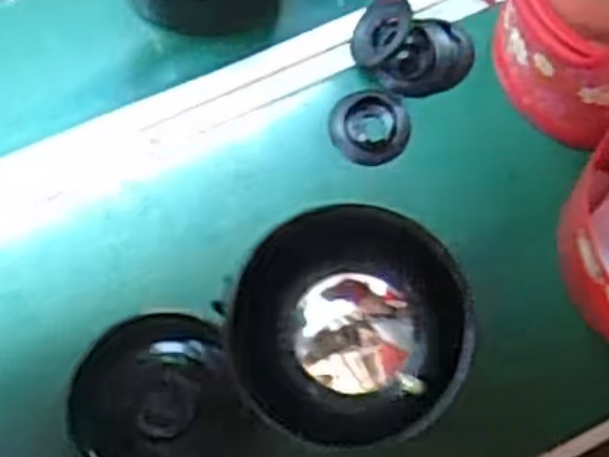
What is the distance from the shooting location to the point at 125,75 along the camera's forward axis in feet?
2.582

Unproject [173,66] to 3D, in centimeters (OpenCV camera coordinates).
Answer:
(-10.7, -13.3, 79.0)

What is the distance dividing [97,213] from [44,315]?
8.3 cm

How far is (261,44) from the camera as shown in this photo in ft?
2.588

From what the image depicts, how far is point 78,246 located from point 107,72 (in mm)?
151

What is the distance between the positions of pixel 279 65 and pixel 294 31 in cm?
5.8

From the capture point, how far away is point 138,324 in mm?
677

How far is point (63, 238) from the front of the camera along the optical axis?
73.1 centimetres

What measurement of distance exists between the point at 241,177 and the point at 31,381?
0.212 m

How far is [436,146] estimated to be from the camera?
0.748m

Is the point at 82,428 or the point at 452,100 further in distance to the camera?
the point at 452,100

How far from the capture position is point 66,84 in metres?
0.789

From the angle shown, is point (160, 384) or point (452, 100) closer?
point (160, 384)

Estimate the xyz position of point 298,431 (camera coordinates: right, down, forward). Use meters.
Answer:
(-0.003, 0.104, 0.498)

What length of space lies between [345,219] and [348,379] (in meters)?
0.090

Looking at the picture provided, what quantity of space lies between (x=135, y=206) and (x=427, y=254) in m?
0.296

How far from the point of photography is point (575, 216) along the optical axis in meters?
0.685

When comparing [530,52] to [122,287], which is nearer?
[530,52]

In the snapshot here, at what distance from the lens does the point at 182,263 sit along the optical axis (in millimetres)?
732

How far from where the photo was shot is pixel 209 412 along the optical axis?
0.685m

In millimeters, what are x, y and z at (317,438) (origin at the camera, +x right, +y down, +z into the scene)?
(7, 107, 497)
